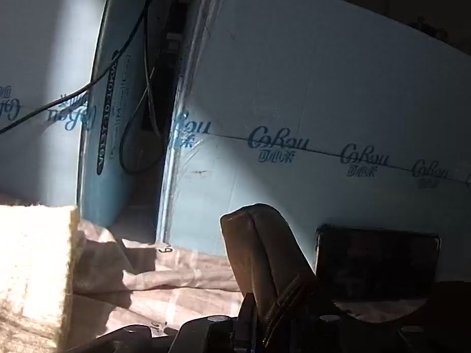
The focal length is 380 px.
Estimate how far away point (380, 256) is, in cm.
36.7
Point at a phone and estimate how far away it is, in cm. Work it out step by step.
Pixel: (359, 264)
Edges: (373, 300), (379, 229)
Span in the image = √((379 − 373)² + (300 − 229)²) = 71 px
Physical span ≈ 7.2 cm
Depth = focal length × physical span ÷ span in the image = 380 × 7.2 ÷ 71 = 38.5 cm
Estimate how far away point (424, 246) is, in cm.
38.8
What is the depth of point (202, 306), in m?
0.274
